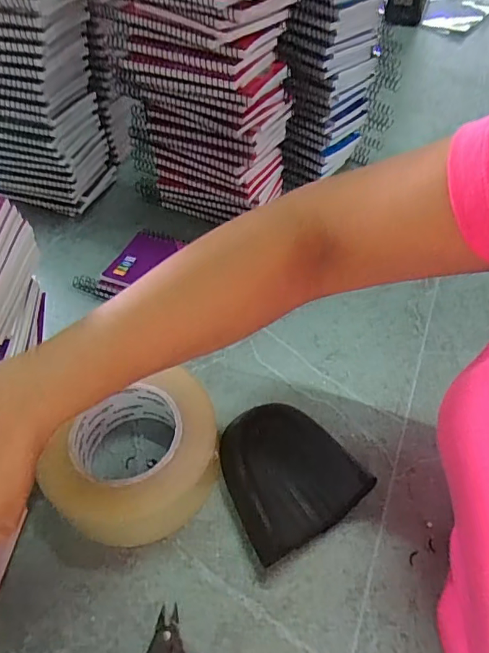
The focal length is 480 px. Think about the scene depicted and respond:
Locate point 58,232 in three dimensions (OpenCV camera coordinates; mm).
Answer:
(-222, -112, 568)

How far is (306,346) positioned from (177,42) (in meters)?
0.302

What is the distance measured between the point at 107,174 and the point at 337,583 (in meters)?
0.536

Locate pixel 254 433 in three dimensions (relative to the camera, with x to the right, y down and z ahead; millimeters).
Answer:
(8, 85, 377)

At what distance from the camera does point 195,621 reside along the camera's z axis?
0.312m

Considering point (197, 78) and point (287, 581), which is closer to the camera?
point (287, 581)

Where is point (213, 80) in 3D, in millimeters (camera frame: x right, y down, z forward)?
(-29, -225, 437)

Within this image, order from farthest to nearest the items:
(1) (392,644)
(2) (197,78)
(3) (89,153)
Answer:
(3) (89,153) > (2) (197,78) > (1) (392,644)

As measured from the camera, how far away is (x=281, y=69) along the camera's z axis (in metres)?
0.476

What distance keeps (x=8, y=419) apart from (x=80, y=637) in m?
0.179

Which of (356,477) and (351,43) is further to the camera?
(351,43)

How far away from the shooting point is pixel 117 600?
0.322 metres

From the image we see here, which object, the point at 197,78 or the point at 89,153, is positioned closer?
the point at 197,78

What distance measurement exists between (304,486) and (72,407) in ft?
0.607

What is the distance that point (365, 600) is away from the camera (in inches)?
12.63

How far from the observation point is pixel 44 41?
441mm

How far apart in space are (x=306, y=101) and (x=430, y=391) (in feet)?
1.170

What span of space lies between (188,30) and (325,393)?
0.337m

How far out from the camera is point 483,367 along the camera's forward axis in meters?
0.247

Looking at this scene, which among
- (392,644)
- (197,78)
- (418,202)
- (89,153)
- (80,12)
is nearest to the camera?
(418,202)

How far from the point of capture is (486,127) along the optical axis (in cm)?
23.6

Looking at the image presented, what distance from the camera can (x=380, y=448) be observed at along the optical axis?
39.1cm

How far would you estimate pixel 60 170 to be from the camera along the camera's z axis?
551mm
